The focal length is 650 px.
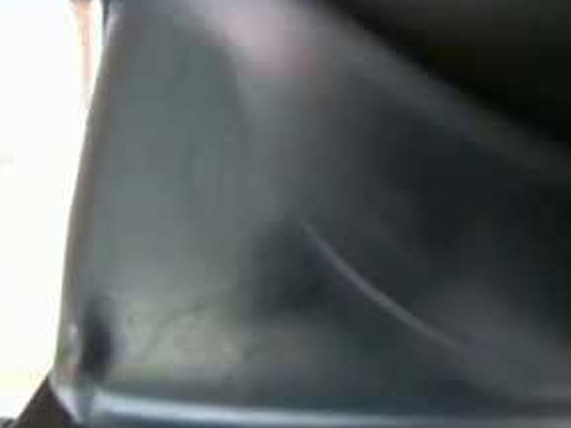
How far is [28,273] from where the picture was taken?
312mm

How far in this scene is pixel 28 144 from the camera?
0.293m

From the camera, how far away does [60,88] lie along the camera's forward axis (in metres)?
0.275

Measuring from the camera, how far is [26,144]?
0.961 ft

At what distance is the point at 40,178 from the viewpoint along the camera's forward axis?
300 mm
